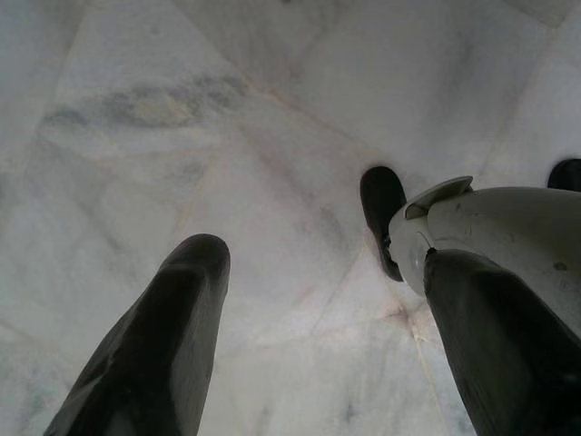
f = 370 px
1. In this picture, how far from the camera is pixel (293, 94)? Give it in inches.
24.5 inches.
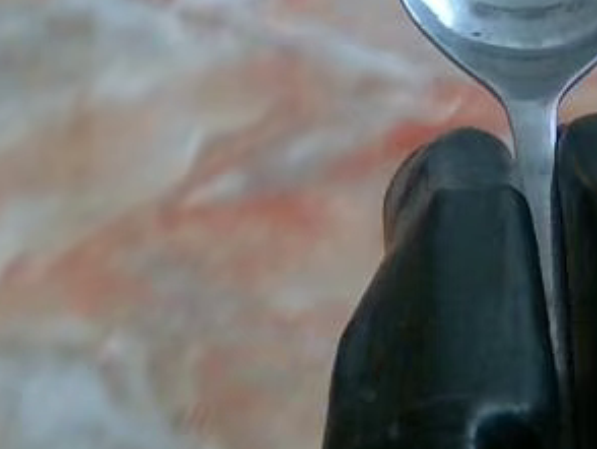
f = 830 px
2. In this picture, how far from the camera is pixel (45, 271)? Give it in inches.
12.2 inches.
